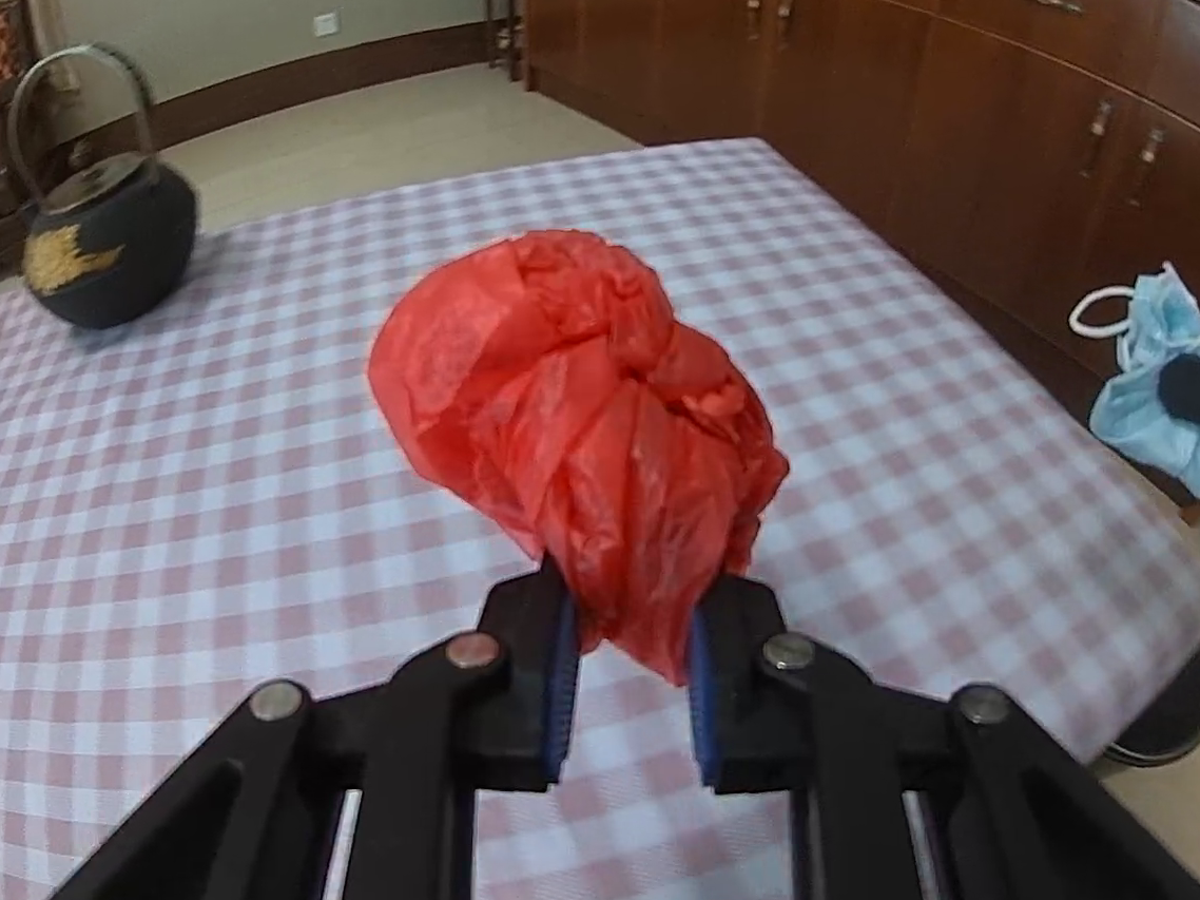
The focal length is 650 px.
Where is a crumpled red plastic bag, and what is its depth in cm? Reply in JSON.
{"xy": [580, 401], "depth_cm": 9.7}
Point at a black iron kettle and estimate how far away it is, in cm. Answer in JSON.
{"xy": [111, 248], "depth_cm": 30.3}
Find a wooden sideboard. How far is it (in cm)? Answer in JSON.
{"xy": [1018, 90], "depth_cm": 81.9}
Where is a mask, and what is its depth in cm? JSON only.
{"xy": [1137, 409], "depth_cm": 13.8}
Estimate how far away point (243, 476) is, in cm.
25.9
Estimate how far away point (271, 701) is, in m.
0.06
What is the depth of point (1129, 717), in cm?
17.3
